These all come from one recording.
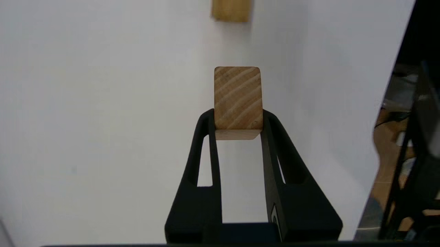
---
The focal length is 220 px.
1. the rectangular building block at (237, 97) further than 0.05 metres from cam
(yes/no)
yes
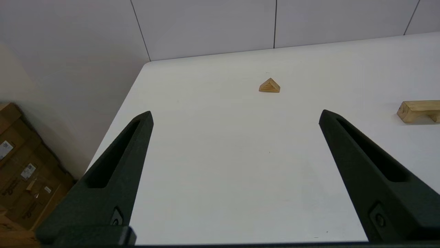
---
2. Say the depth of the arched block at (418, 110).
approximately 0.382 metres
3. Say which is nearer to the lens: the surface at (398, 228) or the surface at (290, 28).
the surface at (398, 228)
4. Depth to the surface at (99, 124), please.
approximately 0.905 metres
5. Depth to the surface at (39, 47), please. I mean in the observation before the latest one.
approximately 0.264 metres
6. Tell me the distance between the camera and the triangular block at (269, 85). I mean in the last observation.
approximately 0.516 metres
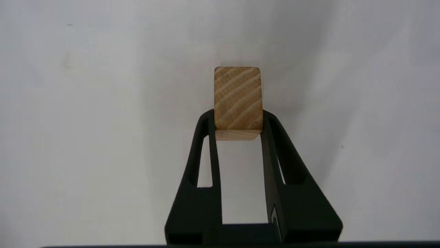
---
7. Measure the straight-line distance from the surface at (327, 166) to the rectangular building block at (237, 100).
approximately 0.104 metres
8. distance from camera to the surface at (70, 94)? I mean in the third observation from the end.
approximately 0.286 metres
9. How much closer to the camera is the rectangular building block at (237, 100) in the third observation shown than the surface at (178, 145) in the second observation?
0.299 metres
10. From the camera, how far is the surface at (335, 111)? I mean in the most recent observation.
approximately 0.148 metres
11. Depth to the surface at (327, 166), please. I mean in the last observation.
approximately 0.172 metres
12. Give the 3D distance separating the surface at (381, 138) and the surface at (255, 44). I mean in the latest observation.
approximately 0.111 metres
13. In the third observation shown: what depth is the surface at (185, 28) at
approximately 0.130 metres
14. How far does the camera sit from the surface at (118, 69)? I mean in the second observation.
approximately 0.741 metres
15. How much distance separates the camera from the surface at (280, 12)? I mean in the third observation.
approximately 0.121 metres
